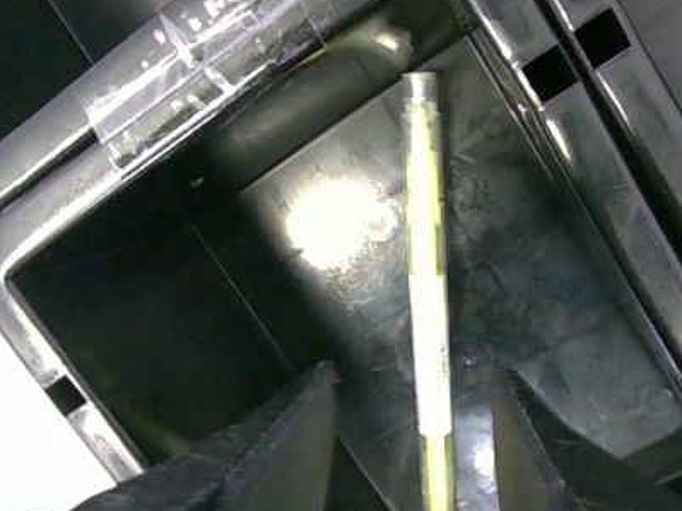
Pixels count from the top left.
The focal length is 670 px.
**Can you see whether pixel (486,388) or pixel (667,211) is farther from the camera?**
pixel (486,388)

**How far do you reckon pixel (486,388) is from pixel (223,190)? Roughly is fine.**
95 millimetres

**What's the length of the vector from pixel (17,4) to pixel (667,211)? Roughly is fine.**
175 millimetres

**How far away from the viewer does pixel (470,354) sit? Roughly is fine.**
198 millimetres

